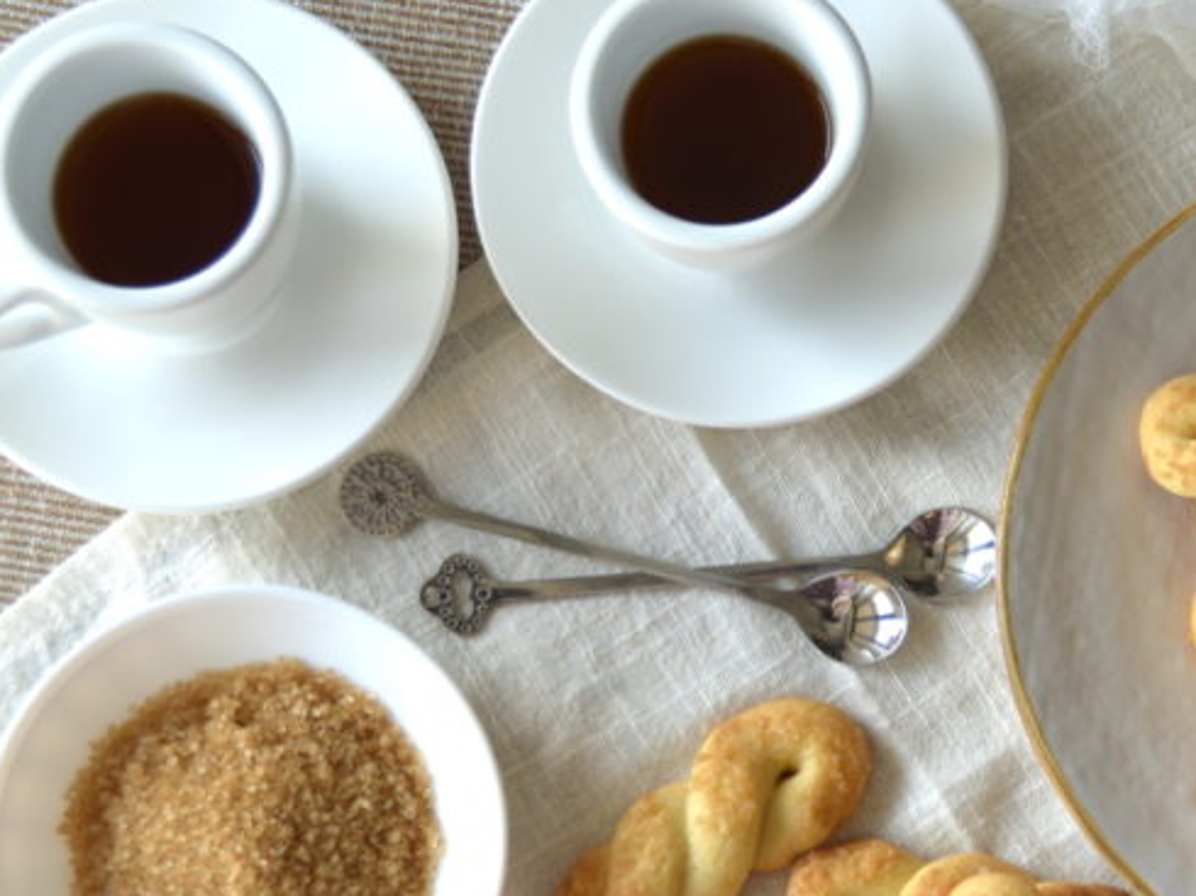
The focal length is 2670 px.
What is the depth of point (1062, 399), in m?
0.591
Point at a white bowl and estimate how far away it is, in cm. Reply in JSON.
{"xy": [45, 855], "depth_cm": 59.6}
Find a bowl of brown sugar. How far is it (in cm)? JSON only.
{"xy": [240, 845], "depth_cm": 58.7}
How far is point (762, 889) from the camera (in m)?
0.615
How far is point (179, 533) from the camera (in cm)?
61.5
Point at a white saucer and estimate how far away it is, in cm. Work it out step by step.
Location: (782, 301)
Opposite edges: (479, 223), (1001, 184)
Size in pixels = sqrt((1001 - 479)^2 + (223 - 184)^2) = 523 px
Physical size ≈ 11.7 cm
Distance from the camera = focal length * physical size / size in pixels = 2670 * 11.7 / 523 = 59.7 cm
